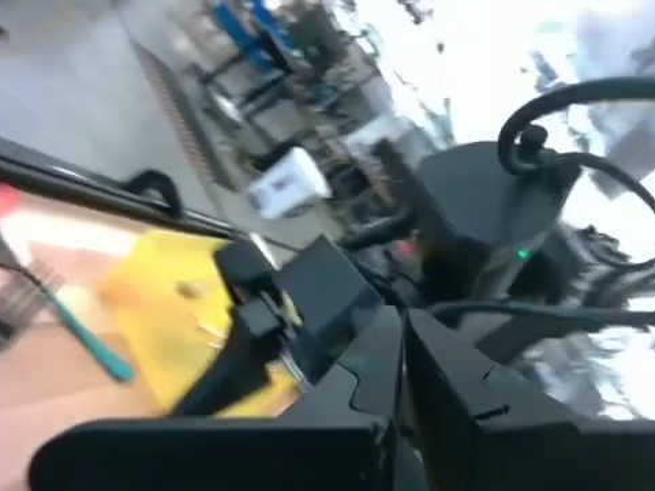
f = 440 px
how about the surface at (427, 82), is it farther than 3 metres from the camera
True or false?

true

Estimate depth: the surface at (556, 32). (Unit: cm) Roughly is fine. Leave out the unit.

350

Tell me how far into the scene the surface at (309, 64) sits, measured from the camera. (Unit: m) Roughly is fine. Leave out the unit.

4.49

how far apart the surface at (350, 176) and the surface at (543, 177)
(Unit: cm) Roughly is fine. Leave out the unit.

492

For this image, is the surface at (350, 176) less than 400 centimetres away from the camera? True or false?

false

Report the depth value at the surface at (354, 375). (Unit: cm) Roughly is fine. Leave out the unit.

7

